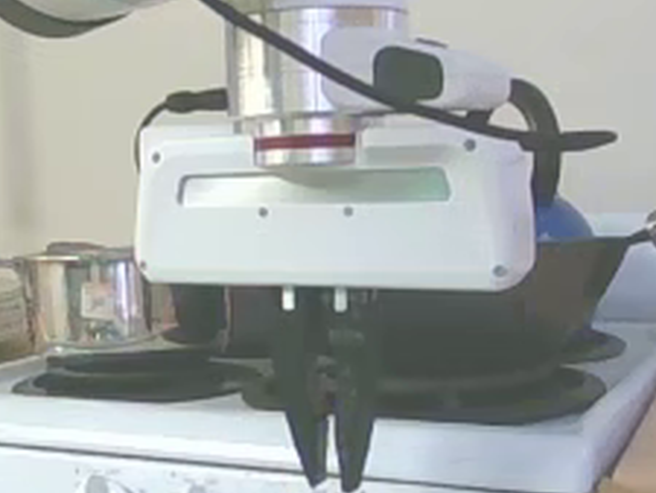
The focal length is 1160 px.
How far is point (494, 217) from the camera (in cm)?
48.9
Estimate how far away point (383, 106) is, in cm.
49.6
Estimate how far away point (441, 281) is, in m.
0.509
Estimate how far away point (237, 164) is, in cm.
55.6
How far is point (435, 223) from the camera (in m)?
0.507
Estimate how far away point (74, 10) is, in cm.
51.5
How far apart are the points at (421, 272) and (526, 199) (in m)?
0.056
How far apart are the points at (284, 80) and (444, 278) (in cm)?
11.2
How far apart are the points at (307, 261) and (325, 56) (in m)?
0.096
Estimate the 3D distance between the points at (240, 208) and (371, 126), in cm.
8.3
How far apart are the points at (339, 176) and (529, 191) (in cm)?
8.5
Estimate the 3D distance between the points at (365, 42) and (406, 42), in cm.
3.6
